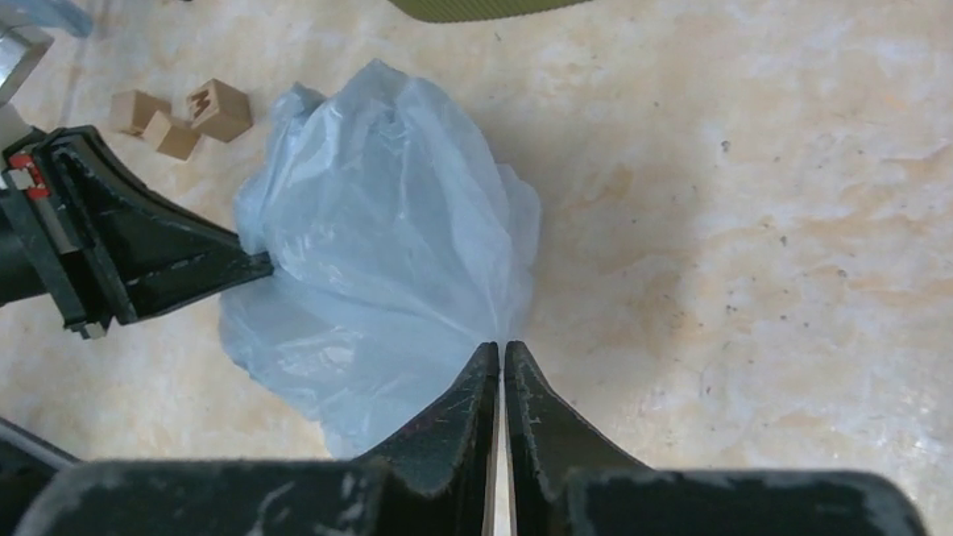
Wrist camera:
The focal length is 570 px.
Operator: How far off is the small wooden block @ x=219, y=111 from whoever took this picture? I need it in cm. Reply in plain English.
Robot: Relative to the camera, the small wooden block @ x=219, y=111 sits at a depth of 40.4 cm.
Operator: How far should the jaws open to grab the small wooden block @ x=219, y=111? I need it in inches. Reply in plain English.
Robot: The small wooden block @ x=219, y=111 has a width of 1.9 in.
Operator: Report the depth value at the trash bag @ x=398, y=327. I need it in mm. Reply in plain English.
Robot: In camera coordinates, the trash bag @ x=398, y=327 has a depth of 248 mm.
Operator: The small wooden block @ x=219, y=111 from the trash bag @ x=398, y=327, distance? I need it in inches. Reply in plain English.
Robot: A straight line from the small wooden block @ x=219, y=111 to the trash bag @ x=398, y=327 would be 10.4 in long.
